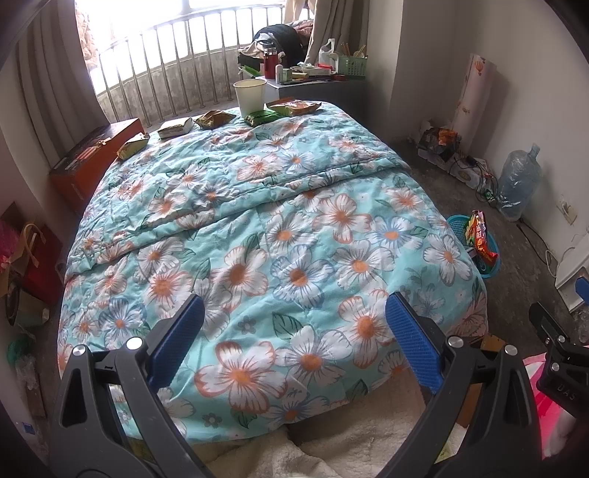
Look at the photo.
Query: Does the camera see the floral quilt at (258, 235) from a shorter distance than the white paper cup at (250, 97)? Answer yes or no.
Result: Yes.
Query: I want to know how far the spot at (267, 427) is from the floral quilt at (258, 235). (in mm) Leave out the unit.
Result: 211
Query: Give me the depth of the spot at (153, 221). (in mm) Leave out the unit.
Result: 268
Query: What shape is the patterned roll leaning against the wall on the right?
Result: It is a long, upright cylinder.
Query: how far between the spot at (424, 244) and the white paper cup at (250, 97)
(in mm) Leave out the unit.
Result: 433
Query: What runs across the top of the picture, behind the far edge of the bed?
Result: A metal railing
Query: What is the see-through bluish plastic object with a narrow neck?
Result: A large water jug
